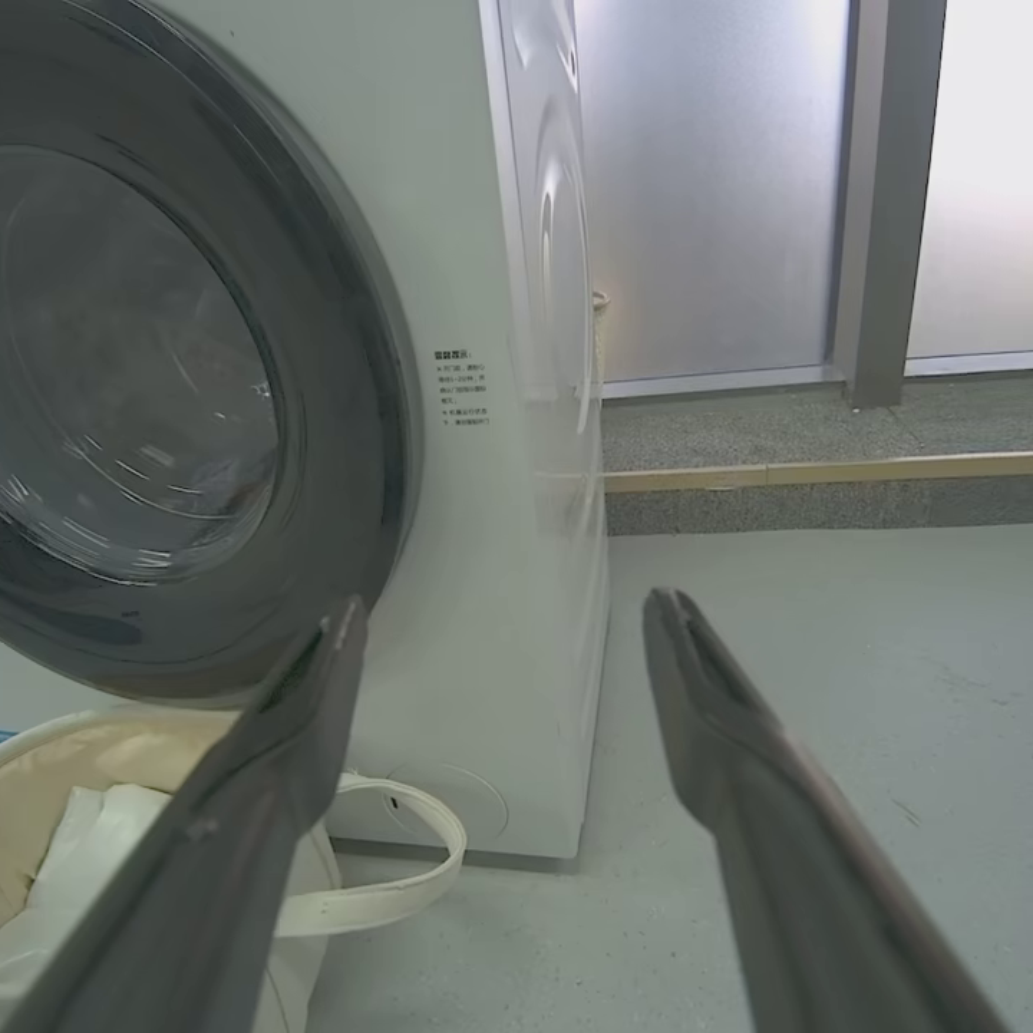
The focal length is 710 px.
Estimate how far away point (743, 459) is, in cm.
116.4
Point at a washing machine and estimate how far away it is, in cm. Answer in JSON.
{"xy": [147, 248], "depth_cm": 46.7}
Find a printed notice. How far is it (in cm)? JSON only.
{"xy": [459, 370], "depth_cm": 43.6}
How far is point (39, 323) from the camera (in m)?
0.52
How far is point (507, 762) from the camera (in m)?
0.59
